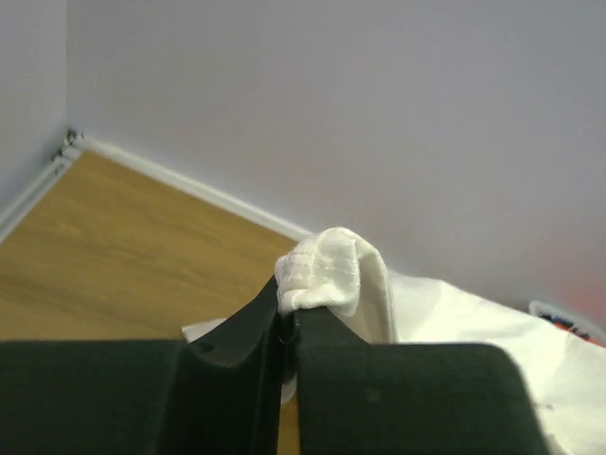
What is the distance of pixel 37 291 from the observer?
17.76 inches

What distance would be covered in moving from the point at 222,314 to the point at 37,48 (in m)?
0.42

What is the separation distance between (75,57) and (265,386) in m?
0.63

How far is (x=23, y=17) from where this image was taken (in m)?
0.42

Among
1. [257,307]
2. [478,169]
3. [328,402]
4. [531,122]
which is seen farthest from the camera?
[478,169]

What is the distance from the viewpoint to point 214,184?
0.68 meters

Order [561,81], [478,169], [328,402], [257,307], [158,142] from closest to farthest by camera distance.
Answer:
[328,402] < [257,307] < [561,81] < [478,169] < [158,142]

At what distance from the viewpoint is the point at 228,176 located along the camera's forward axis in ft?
2.17

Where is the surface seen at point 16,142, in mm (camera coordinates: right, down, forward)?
(-401, -124, 508)

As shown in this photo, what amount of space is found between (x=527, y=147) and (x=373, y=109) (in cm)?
23.7

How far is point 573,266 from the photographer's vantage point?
2.319 ft

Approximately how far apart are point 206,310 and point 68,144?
0.37 meters

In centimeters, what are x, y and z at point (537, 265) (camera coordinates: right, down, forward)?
(45.2, 6.6, 71.7)

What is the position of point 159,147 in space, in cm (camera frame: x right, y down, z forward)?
(-25.1, -14.5, 63.4)

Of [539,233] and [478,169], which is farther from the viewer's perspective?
[539,233]

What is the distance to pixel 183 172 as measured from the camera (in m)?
0.67

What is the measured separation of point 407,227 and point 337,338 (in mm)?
637

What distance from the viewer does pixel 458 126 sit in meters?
0.54

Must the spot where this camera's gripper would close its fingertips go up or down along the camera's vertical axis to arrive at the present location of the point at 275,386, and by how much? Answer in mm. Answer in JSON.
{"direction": "down", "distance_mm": 24}

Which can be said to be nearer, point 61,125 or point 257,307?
point 257,307

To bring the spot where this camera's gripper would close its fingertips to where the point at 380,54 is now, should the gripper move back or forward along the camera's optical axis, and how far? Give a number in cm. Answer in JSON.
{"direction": "forward", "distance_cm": 33.0}

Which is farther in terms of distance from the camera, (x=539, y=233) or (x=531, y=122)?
(x=539, y=233)

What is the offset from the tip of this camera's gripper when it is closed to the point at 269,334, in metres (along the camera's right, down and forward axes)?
(-0.002, 0.006, -0.060)

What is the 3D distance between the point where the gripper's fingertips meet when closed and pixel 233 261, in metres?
0.48

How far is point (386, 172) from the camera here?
0.61 metres

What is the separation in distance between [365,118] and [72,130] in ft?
1.62

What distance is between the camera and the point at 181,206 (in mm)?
628
